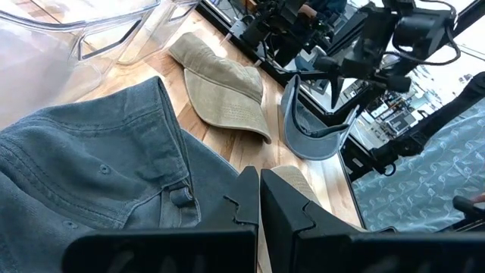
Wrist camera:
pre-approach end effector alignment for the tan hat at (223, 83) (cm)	left by 4.8; up by 0.1
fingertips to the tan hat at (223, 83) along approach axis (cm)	33.1
